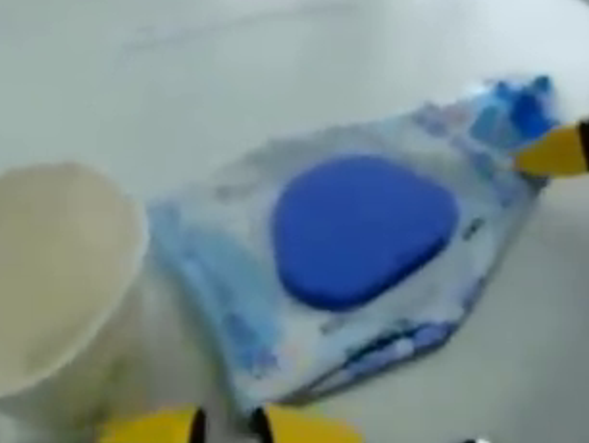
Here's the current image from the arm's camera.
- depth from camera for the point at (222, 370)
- 153 millimeters.
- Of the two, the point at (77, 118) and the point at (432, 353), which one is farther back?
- The point at (77, 118).
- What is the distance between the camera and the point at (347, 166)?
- 222 millimeters.
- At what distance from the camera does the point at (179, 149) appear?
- 238 millimeters.
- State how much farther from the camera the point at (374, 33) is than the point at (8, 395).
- 341 millimeters.
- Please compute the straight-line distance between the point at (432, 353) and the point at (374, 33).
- 348 millimeters.
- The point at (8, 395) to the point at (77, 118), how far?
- 236 millimeters.
